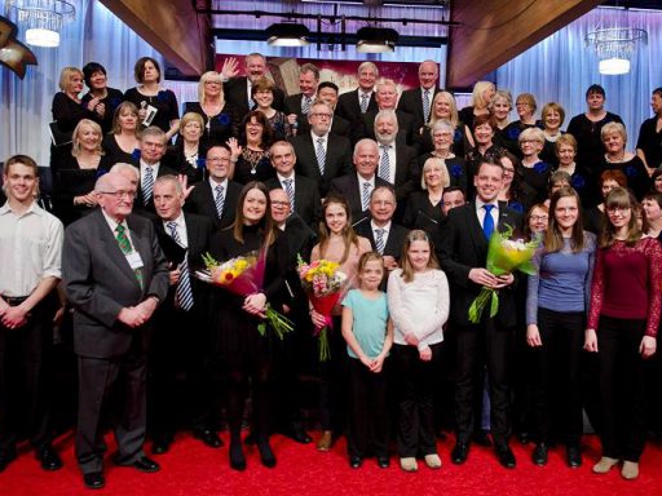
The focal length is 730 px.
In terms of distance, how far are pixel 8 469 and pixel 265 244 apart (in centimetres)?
189

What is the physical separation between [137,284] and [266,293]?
713mm

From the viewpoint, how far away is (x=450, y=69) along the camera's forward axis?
12031 millimetres

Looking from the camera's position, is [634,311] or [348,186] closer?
[634,311]

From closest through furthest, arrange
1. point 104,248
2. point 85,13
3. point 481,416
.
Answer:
point 104,248, point 481,416, point 85,13

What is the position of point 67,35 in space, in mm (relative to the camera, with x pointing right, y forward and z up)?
(-3760, 10746, 3049)

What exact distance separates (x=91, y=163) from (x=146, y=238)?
1.24 metres

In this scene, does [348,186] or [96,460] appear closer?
[96,460]

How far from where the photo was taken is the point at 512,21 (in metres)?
8.84

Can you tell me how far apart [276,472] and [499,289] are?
1673 millimetres

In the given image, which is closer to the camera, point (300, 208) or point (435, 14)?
point (300, 208)

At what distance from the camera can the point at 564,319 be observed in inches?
167

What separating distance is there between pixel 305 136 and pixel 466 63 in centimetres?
606

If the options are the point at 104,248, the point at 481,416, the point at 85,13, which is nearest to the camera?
the point at 104,248

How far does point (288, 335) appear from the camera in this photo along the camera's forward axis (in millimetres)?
4541

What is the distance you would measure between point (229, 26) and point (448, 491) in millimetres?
10197

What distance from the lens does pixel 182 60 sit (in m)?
10.2

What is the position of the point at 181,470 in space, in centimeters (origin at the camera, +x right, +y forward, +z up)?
(-84, 421, -126)

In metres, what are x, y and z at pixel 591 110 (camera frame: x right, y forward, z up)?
(2.41, 6.63, 1.28)

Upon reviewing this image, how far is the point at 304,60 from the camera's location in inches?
487

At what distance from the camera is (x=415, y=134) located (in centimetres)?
614

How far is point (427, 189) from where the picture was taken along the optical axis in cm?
510

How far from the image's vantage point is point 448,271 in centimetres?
441
